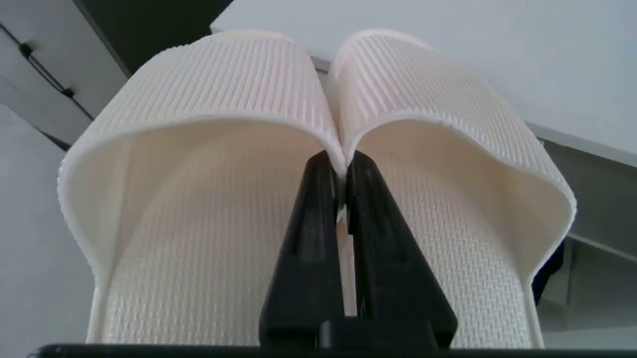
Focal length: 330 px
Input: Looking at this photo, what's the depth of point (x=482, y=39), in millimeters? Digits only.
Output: 350
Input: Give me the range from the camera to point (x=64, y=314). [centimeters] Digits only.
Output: 103.1
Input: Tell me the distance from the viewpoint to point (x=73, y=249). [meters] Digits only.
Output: 1.127
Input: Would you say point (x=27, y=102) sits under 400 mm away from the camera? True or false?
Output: false
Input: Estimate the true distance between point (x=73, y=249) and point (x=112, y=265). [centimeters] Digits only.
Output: 121.2
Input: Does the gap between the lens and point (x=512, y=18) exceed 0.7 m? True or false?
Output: false
